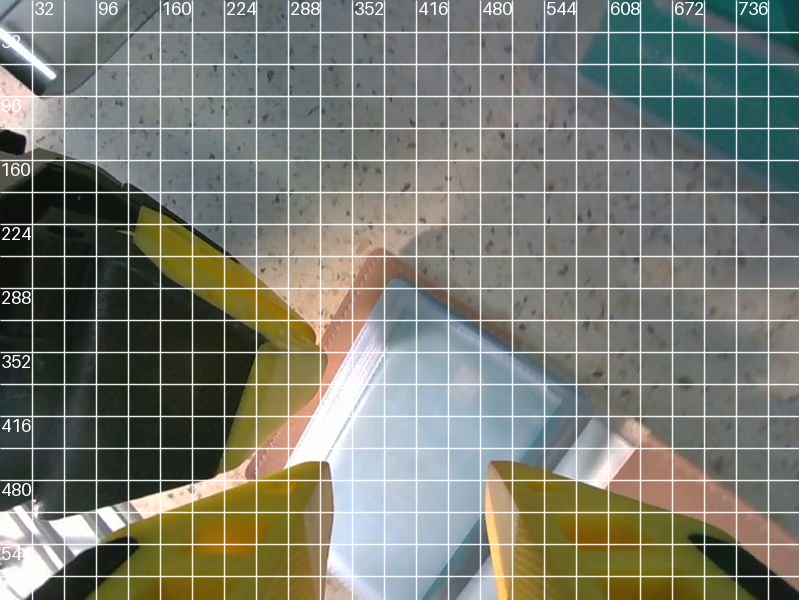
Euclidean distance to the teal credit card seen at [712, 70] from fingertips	0.120m
